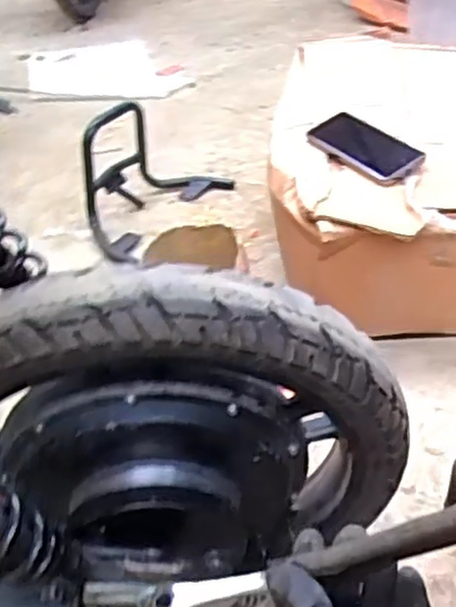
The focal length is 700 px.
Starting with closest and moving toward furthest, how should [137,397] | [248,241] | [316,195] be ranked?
[137,397]
[316,195]
[248,241]

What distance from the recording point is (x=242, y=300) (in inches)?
16.31

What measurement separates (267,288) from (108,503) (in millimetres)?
176

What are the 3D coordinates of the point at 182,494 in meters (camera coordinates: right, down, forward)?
(-0.030, 0.127, 0.469)

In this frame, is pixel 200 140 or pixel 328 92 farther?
pixel 200 140

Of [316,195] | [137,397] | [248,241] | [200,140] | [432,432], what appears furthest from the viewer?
[200,140]

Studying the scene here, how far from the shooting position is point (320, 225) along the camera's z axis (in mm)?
858

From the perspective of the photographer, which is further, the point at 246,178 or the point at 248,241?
the point at 246,178

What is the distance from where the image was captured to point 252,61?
6.847ft

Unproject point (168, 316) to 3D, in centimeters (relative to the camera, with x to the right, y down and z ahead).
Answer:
(-3.4, 0.7, 40.1)

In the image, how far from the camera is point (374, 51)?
109.9 cm

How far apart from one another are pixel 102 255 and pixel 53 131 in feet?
2.286

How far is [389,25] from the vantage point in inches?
89.04

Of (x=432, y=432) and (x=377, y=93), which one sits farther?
(x=377, y=93)

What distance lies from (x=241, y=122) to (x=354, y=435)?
1305 mm

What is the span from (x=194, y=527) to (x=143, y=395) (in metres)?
0.111

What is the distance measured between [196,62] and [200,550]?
1821 mm

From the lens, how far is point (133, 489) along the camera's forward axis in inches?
18.31

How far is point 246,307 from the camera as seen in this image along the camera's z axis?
1.358 feet

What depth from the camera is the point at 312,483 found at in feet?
1.973

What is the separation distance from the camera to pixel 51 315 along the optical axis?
0.401 meters

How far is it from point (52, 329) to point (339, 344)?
0.174m

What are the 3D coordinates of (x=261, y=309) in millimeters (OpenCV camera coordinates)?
(20, 3, 416)
